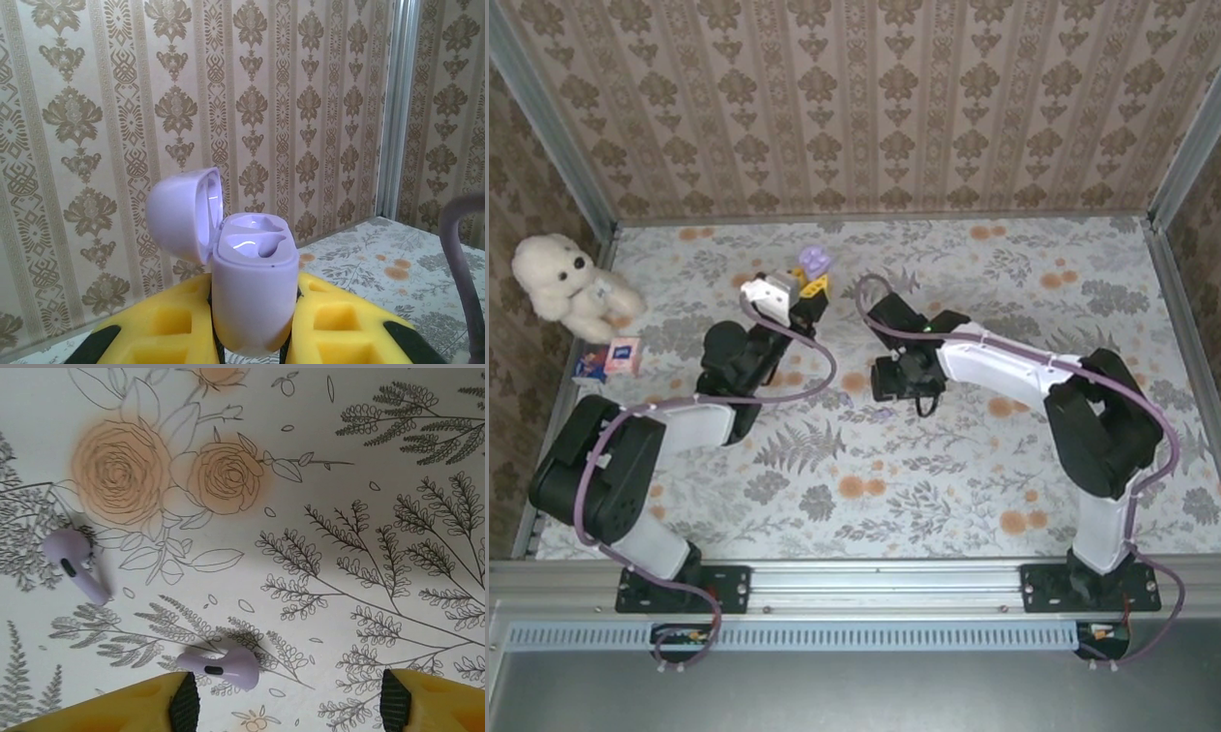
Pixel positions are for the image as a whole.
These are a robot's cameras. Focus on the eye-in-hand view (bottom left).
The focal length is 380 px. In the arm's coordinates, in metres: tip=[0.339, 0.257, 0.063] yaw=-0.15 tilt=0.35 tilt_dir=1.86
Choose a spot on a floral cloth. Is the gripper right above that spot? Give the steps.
Floral cloth: pixel (428, 505)
Where the gripper would land: (308, 622)
Offset right in the image ≈ 0.042 m
Offset up in the image ≈ 0.044 m
Image right, in the arm's axes = (cos(yaw), sin(yaw)) = (cos(-0.15), sin(-0.15)) = (0.989, -0.149)
Image up, in the arm's axes = (-sin(yaw), cos(yaw)) = (0.149, 0.989)
Move = offset right × image right + offset up × image up = 0.042 × (0.989, -0.149) + 0.044 × (0.149, 0.989) = (0.048, 0.037) m
New position = tip + move = (0.339, 0.257) + (0.048, 0.037) = (0.387, 0.294) m
Length of the move = √(0.048² + 0.037²) = 0.061 m
Lined up (within 0.02 m)? 0.061 ≥ 0.02, so no
